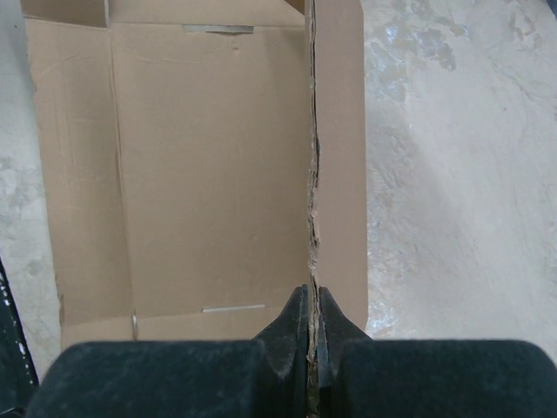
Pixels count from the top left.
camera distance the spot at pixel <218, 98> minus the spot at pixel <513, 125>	-0.076 meters
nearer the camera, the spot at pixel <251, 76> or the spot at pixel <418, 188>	the spot at pixel <251, 76>
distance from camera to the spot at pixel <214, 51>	0.353 meters
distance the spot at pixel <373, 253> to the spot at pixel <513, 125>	0.244 meters
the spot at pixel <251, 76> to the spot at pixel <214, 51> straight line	0.040 meters
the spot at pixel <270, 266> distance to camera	0.369 meters
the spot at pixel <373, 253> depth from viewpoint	0.391 meters
